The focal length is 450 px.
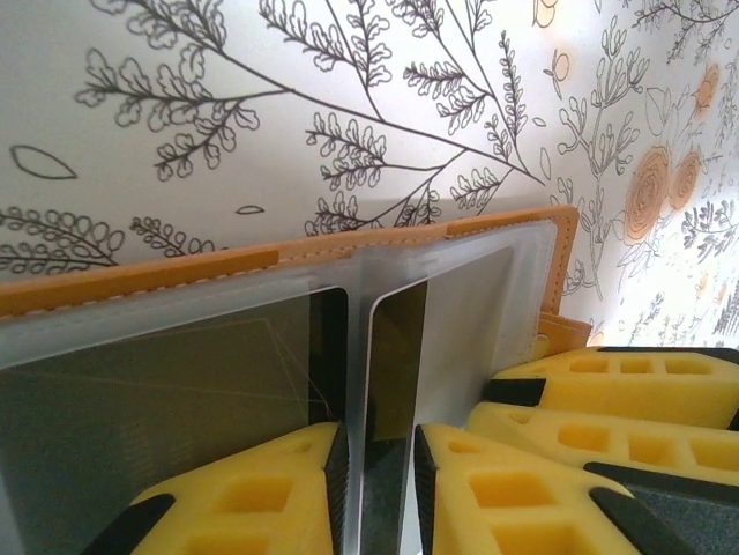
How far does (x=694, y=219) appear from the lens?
0.752 ft

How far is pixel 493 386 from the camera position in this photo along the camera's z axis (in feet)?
0.423

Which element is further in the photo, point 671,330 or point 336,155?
point 671,330

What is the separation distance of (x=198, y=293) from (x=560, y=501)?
60 mm

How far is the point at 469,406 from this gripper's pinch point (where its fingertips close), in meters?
0.041

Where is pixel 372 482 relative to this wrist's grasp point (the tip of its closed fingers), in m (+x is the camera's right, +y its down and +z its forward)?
(-0.002, 0.011, 0.006)

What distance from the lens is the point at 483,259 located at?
108mm

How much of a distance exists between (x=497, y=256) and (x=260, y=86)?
0.068 m

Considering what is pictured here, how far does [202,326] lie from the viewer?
69 mm

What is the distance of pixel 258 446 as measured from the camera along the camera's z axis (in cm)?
7.9

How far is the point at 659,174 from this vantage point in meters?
0.184

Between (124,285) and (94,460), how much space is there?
2.6 centimetres

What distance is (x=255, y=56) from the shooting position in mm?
70

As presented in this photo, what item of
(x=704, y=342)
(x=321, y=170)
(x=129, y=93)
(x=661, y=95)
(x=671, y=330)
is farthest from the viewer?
(x=704, y=342)

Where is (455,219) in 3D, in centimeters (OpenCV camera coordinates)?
(2.0, -1.5, 11.2)

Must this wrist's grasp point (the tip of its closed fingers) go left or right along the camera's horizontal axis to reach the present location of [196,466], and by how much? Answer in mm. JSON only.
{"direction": "left", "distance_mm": 31}

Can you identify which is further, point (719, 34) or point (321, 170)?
point (719, 34)

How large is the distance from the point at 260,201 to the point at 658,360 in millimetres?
114

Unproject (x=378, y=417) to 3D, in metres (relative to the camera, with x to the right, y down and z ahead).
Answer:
(0.001, 0.029, 0.095)

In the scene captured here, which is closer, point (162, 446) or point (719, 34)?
point (162, 446)

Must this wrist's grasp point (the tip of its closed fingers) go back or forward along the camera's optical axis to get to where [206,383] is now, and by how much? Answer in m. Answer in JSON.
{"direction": "back", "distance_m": 0.022}

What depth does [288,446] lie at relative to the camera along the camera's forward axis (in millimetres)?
79

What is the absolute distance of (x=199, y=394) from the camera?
0.235ft

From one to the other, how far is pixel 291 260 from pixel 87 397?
0.036 metres

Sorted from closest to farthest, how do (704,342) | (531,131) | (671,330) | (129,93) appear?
1. (129,93)
2. (531,131)
3. (671,330)
4. (704,342)

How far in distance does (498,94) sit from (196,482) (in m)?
0.103

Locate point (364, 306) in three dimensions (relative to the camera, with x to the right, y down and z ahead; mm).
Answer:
(-2, 5, 85)
